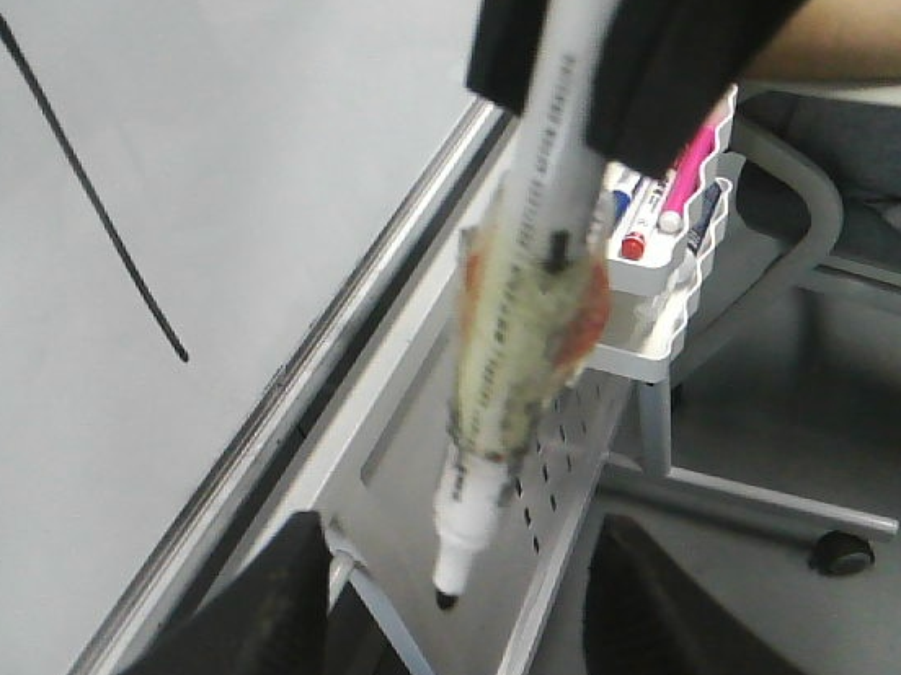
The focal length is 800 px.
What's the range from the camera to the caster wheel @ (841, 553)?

101.2 cm or so.

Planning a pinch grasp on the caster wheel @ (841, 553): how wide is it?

Around 5.2 cm, I'd say.

